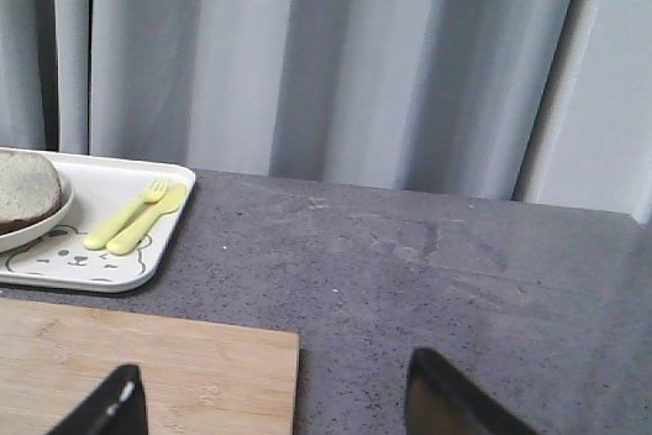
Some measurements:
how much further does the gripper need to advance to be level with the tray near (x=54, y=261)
Looks like 37.9 centimetres.
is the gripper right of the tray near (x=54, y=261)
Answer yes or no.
Yes
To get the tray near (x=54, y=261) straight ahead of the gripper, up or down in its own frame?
The gripper should go down.
